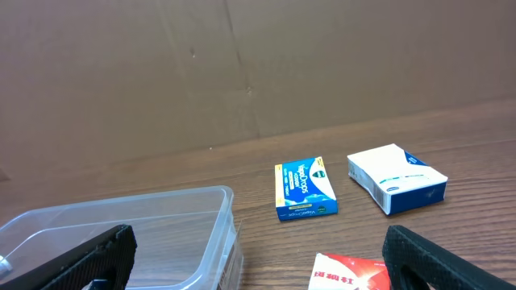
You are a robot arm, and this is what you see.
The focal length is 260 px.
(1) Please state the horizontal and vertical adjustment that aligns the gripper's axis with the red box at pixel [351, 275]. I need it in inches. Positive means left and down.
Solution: -3.5, 5.5
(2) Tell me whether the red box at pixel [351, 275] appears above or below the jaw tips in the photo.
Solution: below
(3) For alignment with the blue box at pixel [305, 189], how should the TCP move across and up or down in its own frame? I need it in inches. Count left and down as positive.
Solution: -2.8, 5.7
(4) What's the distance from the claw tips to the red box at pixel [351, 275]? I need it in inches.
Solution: 7.6
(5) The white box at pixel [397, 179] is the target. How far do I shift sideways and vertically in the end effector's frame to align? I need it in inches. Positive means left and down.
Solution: -7.1, 4.3
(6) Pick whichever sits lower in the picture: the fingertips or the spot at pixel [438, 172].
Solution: the fingertips
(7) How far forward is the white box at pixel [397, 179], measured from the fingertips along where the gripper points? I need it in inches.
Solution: 8.5
